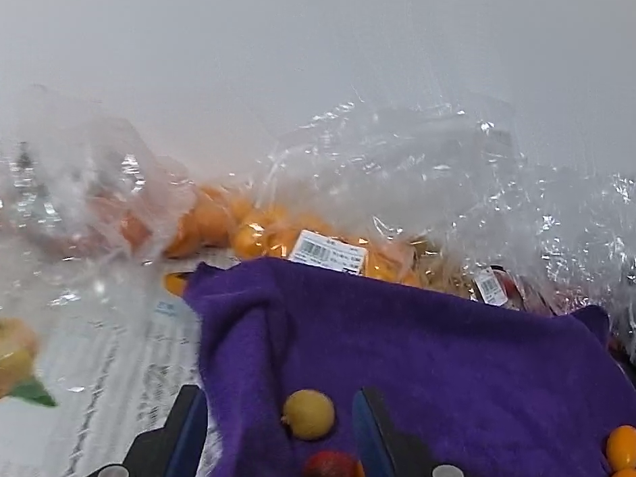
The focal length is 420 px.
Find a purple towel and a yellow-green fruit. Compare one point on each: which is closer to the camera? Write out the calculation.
Purple towel: pixel (513, 396), depth ≈ 26.8 cm
Yellow-green fruit: pixel (306, 412), depth ≈ 19.3 cm
Compare the depths: 19.3 < 26.8
Closer: yellow-green fruit
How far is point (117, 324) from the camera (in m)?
0.243
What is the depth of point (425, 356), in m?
0.287
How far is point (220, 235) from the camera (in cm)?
35.0
